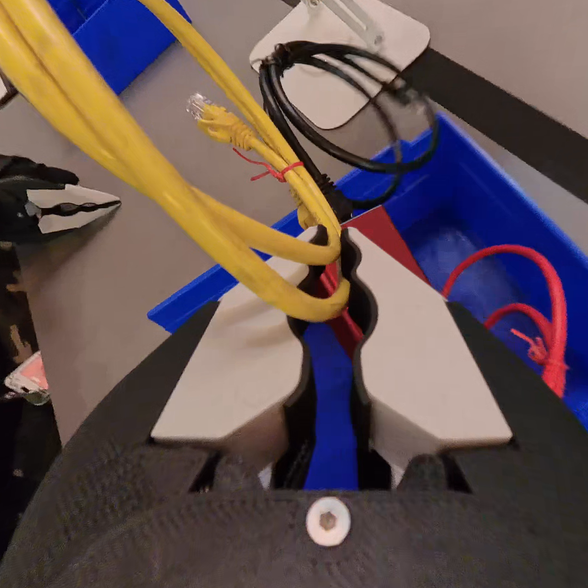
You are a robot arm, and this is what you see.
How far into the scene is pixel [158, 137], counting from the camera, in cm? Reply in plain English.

From the viewpoint of this photo, pixel [158, 137] is 56.5 centimetres away.

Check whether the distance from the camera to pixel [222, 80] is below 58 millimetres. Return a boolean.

false

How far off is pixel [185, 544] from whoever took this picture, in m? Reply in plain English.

The distance from the camera to pixel [185, 544] is 0.051 metres.

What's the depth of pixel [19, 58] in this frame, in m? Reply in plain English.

Looking through the camera, pixel [19, 58] is about 0.067 metres away.

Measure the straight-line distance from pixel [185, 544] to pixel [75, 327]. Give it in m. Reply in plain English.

Measured in 3D, the distance from pixel [185, 544] to pixel [75, 327] is 0.544 metres.

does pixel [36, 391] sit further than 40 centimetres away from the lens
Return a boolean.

true

